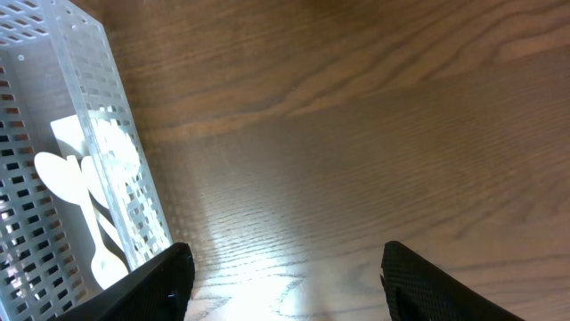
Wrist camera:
| tool tip to the white spoon @ (58, 172) along axis | 18.6 centimeters |
| the white spoon @ (58, 172) lateral offset from the jaws | left: 22.9 centimeters |
| distance from camera to the white basket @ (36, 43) | 29.0 centimeters |
| vertical fingertip jog to the white basket in wrist frame | up: 5.7 centimeters |
